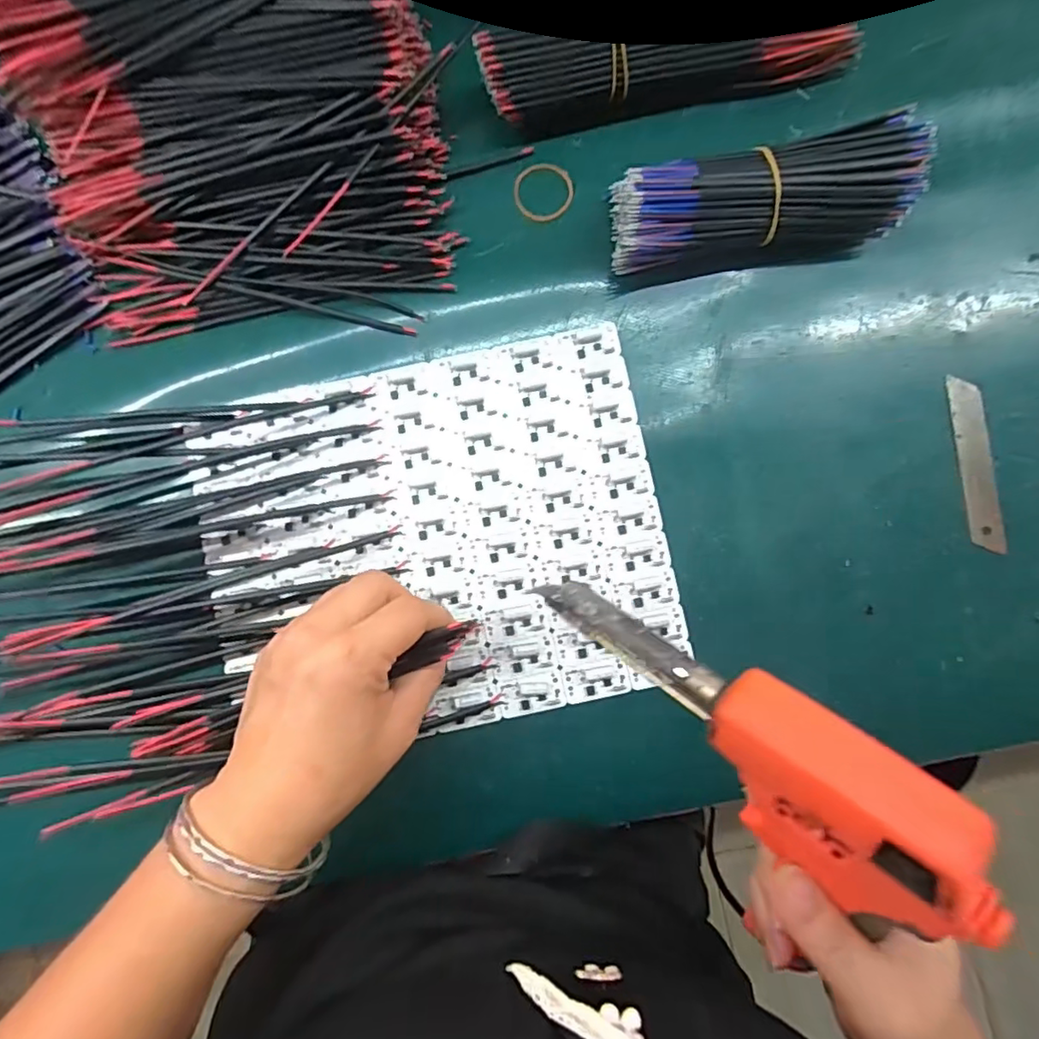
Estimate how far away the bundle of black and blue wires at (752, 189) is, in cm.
30.3
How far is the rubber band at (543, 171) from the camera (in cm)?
33.1
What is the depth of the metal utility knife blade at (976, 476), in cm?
31.4
